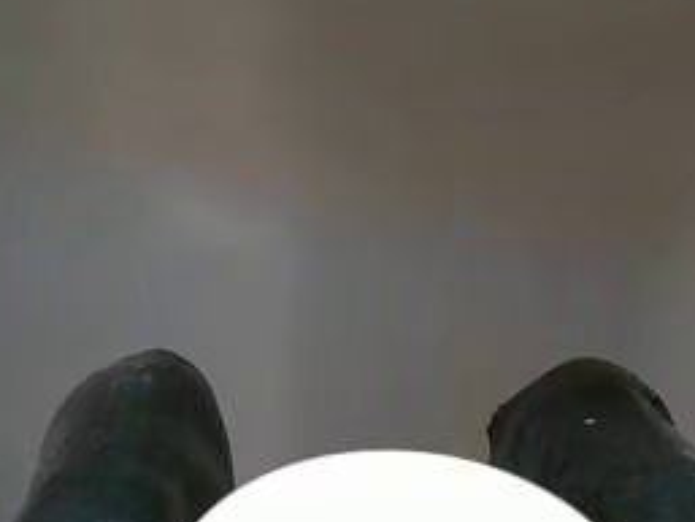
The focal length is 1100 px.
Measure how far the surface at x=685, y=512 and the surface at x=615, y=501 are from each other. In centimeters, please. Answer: about 0.5 cm
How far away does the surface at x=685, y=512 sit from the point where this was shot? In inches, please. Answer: about 2.7 in
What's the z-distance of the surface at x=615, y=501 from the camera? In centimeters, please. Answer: about 7.2 cm
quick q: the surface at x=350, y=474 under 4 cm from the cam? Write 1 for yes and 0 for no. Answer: 0
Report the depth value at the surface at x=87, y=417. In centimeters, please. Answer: about 8.0 cm
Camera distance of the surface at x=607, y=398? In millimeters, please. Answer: about 86 mm
